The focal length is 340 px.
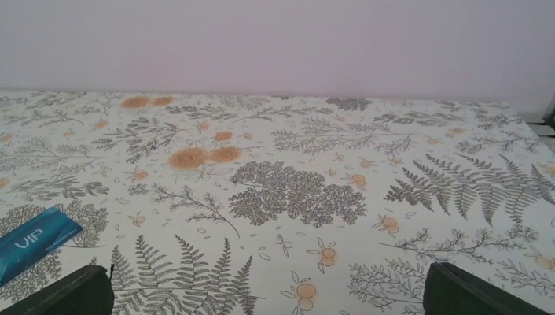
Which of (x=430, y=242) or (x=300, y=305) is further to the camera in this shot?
(x=430, y=242)

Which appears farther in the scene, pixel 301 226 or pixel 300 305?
pixel 301 226

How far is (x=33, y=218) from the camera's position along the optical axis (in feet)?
0.953

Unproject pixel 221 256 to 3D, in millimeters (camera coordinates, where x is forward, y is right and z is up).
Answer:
(254, -43, -75)

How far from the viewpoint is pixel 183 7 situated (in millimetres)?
430

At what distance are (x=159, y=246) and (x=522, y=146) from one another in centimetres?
37.3

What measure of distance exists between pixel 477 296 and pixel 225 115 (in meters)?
0.389

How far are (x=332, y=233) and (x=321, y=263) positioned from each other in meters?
0.031

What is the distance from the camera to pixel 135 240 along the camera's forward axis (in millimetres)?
268

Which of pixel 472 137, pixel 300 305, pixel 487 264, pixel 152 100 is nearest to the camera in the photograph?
pixel 300 305

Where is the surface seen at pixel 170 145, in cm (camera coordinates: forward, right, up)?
(38.4, -12.4, 1.4)

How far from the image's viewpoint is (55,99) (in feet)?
1.636

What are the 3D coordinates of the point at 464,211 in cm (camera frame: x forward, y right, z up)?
(28.7, 15.6, -4.5)

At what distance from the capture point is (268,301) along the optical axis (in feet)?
0.728

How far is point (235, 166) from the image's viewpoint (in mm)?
347

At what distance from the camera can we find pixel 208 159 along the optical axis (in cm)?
35.9

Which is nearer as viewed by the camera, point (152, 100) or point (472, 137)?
point (472, 137)

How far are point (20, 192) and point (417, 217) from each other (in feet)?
1.224

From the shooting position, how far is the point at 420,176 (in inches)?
12.82

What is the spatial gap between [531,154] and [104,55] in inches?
21.48

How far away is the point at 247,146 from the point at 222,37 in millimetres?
168

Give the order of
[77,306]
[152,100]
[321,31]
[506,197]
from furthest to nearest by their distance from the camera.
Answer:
1. [152,100]
2. [321,31]
3. [506,197]
4. [77,306]

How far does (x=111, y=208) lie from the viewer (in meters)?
0.299
